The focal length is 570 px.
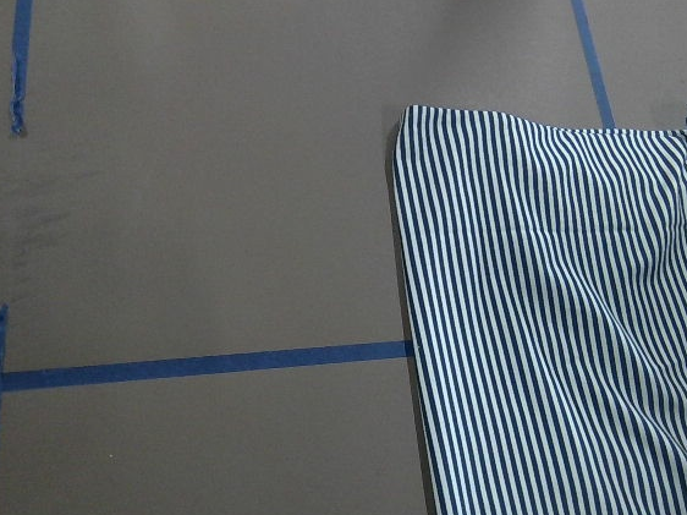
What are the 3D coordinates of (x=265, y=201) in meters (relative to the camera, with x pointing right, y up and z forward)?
(-0.048, 0.035, 0.357)

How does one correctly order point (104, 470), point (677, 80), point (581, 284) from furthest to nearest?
point (677, 80) > point (581, 284) > point (104, 470)

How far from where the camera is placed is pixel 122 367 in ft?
1.046

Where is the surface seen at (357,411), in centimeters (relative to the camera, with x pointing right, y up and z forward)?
(0.8, -8.9, 32.8)

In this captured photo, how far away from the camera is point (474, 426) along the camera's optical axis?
0.332 metres

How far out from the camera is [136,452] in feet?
1.009

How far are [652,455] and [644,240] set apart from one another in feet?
0.458

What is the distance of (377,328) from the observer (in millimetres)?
344

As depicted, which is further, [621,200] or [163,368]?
[621,200]

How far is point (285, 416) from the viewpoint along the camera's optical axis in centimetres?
32.2

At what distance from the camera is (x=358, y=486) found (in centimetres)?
31.7

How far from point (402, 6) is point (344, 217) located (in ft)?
0.565

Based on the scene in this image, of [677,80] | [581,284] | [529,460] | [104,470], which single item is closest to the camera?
[104,470]

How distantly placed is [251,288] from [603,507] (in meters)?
0.243

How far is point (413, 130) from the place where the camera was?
384 millimetres

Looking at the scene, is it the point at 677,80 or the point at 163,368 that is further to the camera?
the point at 677,80

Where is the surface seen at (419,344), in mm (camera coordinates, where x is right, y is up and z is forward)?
(46, -52, 342)

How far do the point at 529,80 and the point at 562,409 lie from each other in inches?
9.16

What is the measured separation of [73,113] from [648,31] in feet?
1.398

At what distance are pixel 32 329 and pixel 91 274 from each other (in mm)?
42

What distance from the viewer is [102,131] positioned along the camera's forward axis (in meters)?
0.356

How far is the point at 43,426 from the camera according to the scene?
305 millimetres
